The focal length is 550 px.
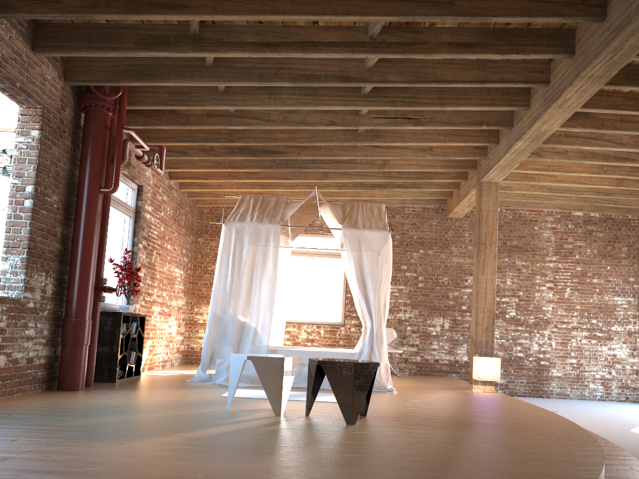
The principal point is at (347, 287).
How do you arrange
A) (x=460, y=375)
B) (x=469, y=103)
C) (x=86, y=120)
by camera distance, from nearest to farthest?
(x=86, y=120), (x=469, y=103), (x=460, y=375)

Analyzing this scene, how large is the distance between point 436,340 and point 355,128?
17.0 feet

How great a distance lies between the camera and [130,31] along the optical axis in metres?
4.98

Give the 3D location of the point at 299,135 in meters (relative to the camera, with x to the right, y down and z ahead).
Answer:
(-0.64, -2.02, 7.34)

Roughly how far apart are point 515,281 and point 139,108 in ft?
24.9

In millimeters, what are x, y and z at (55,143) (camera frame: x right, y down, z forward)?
(-2880, -1413, 5423)

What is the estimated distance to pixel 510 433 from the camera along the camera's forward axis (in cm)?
431

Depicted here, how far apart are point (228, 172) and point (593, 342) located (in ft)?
24.9

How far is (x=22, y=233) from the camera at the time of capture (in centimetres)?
508

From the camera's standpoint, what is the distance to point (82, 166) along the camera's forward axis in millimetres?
5739

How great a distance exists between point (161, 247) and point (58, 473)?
6.71 metres

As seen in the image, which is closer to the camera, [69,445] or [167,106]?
[69,445]

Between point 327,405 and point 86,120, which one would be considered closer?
point 327,405

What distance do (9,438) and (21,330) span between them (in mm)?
2159

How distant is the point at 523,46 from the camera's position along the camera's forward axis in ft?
16.6

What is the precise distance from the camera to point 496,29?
506cm

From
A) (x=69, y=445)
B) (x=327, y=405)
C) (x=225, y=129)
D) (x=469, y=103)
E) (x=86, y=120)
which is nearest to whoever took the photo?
(x=69, y=445)

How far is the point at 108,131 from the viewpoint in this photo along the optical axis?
589cm

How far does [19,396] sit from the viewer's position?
16.3 feet

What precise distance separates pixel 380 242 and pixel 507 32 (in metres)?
3.01

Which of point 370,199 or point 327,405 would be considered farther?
point 370,199

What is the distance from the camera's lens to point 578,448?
3.81 meters

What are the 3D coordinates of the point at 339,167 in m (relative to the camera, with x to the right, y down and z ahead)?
(-0.13, -1.85, 8.52)
